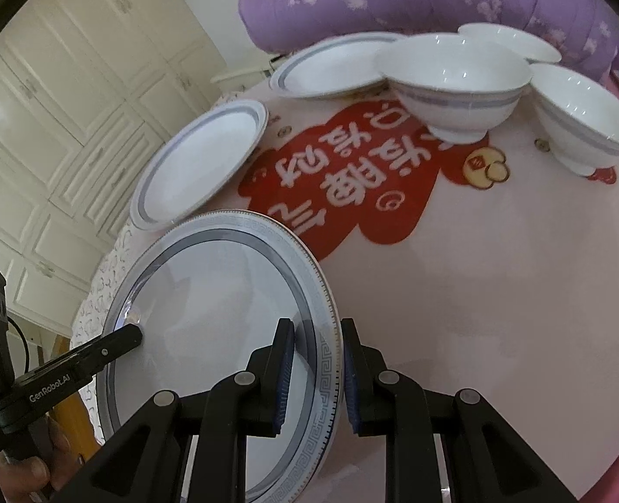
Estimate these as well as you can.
farther from lens, pixel (120, 301) or pixel (431, 334):
Pixel (120, 301).
depth to pixel (449, 292):
137 millimeters.
3D distance between pixel (205, 223) and pixel (266, 327):
79 millimeters.
nearer to lens (pixel (206, 84) / pixel (205, 223)):
Pixel (205, 223).
